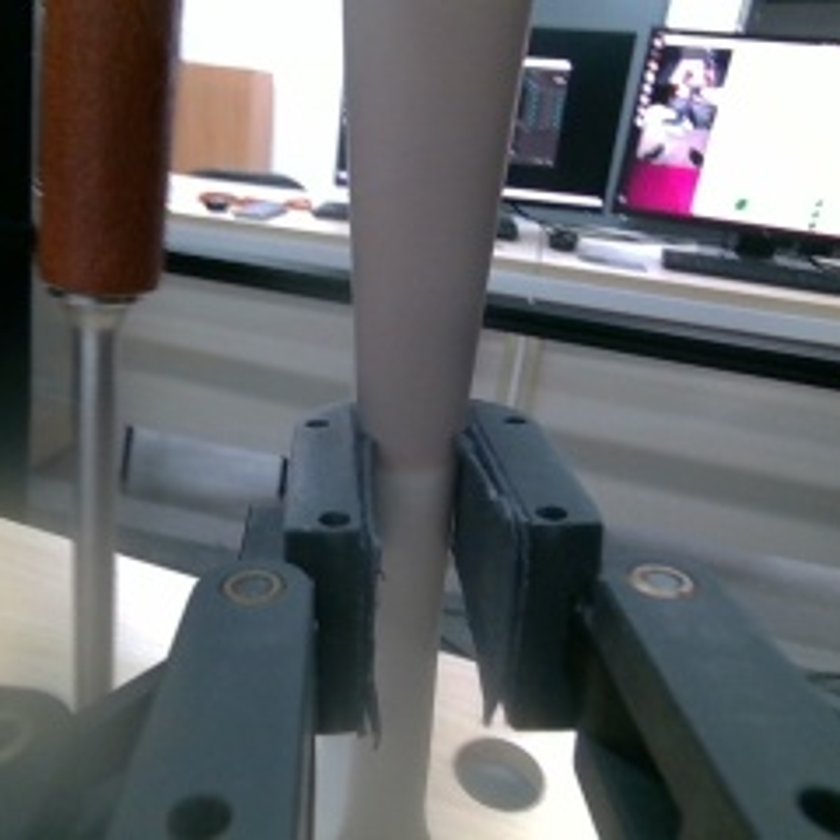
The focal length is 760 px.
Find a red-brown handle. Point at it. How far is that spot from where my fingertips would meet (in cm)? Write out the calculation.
Where the fingertips would meet: at (400, 462), depth ≈ 11.2 cm
Red-brown handle: at (110, 36), depth ≈ 10.2 cm
Ahead = object depth - fingertip depth = 10.2 - 11.2 = -1.0 cm
Right of the fingertips ≈ -4.0 cm
Down from the fingertips ≈ -5.8 cm
Distance = √(ahead² + right² + down²) = √((-1.0)² + (-4.0)² + (-5.8)²) = 7.1 cm
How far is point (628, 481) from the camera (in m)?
1.459
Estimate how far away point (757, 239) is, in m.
1.530
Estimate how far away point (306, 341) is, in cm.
155.1
